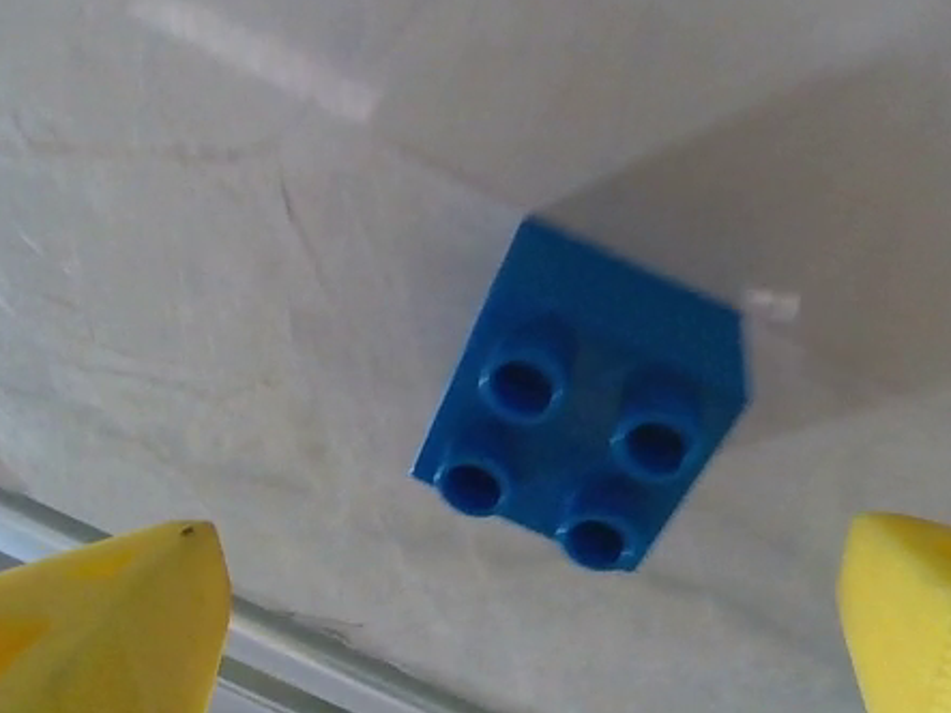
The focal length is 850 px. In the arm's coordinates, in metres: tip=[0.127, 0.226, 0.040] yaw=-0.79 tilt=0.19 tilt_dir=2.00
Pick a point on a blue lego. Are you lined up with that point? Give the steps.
Blue lego: at (595, 391)
Where the gripper would land: (544, 498)
Error right in the picture ≈ 0.006 m
Error up in the picture ≈ 0.014 m
Picture right, in the arm's axes = (cos(yaw), sin(yaw)) = (cos(-0.79), sin(-0.79)) = (0.704, -0.710)
Picture up, in the arm's axes = (-sin(yaw), cos(yaw)) = (0.710, 0.704)
Move = error right * picture right + error up * picture up = 0.006 * (0.704, -0.710) + 0.014 * (0.710, 0.704) = (0.014, 0.006) m
New position = tip + move = (0.127, 0.226) + (0.014, 0.006) = (0.141, 0.232) m
Distance to move = sqrt(0.014^2 + 0.006^2) = 0.015 m
Lined up (within 0.02 m)? 0.015 < 0.02, so yes
